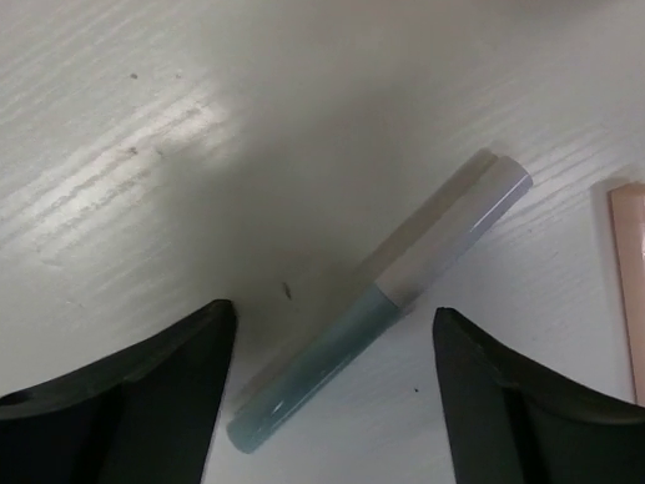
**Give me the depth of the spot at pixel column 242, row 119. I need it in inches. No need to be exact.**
5

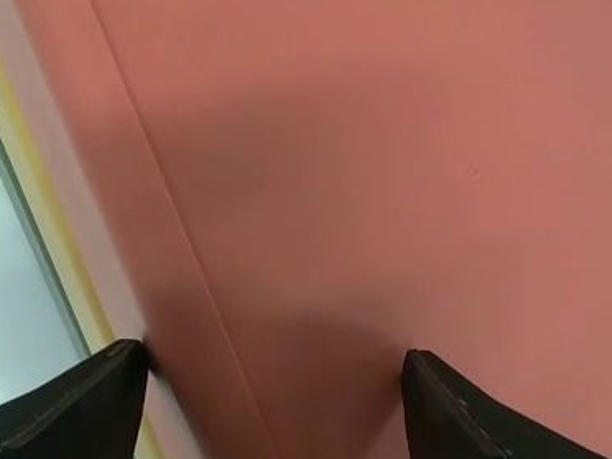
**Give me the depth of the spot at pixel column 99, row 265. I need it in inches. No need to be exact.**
6

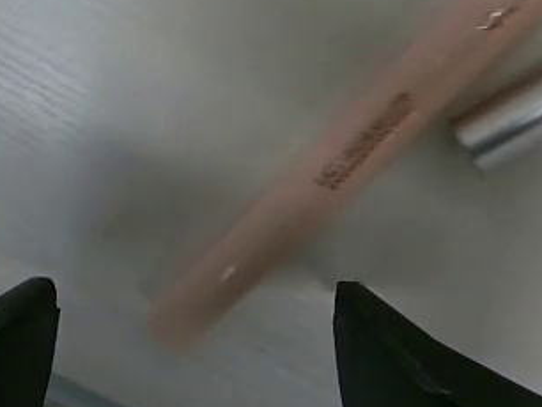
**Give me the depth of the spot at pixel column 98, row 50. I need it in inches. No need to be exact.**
5

